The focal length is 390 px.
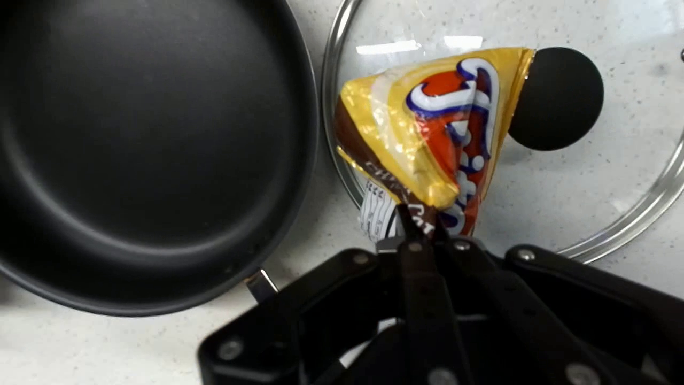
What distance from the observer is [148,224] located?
0.31 meters

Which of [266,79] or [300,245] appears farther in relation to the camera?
[300,245]

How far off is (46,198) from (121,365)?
0.543ft

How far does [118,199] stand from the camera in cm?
30.4

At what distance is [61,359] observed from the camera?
0.36 meters

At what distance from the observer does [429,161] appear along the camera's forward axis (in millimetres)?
145

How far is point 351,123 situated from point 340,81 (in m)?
0.14

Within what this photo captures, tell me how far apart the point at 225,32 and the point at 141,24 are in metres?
0.06

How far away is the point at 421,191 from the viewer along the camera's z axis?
0.14 meters

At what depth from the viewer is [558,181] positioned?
0.30m

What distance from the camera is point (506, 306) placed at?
0.09 metres

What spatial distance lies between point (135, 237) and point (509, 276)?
0.29 metres

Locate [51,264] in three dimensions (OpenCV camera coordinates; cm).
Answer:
(-21.1, 5.1, 28.1)

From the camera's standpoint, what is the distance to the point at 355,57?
0.951ft

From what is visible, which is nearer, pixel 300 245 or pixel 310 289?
pixel 310 289

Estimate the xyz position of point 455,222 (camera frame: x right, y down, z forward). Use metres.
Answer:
(0.043, 0.012, 0.155)

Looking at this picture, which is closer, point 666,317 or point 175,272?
point 666,317

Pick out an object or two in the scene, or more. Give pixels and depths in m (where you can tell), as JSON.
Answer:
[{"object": "glass lid", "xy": [598, 192]}, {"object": "black frying pan", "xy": [149, 133], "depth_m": 0.294}]
